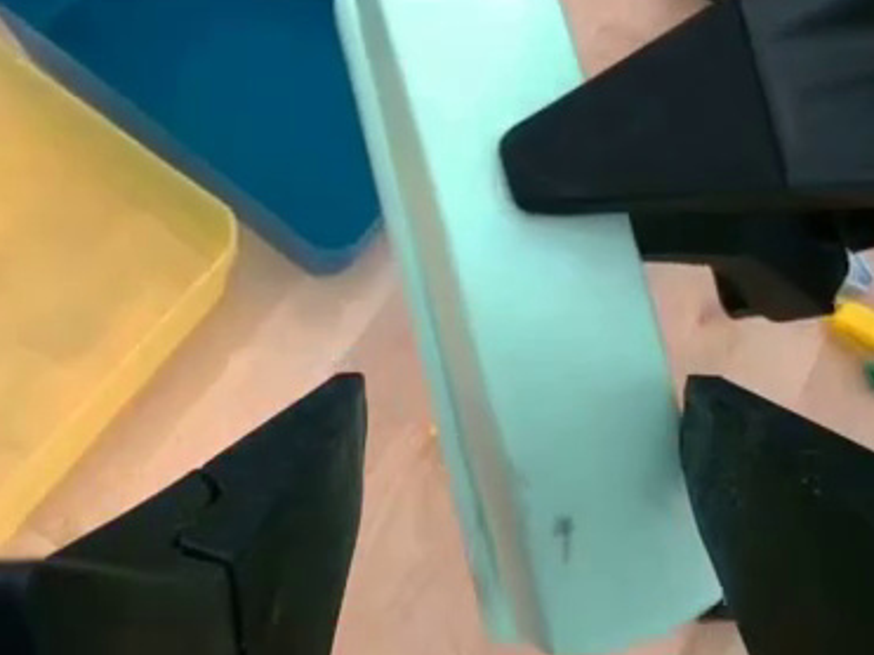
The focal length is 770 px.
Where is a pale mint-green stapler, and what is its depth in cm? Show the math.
Pixel: (552, 389)
Opposite edges: (410, 303), (634, 248)
Apparent size = sqrt((634 - 410)**2 + (303 - 248)**2) = 231 px
Actual size ~ 3.5 cm
Distance = focal length * actual size / apparent size = 770 * 3.5 / 231 = 11.7 cm
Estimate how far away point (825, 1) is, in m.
0.100
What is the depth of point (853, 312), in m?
0.475
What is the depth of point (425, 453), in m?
0.411
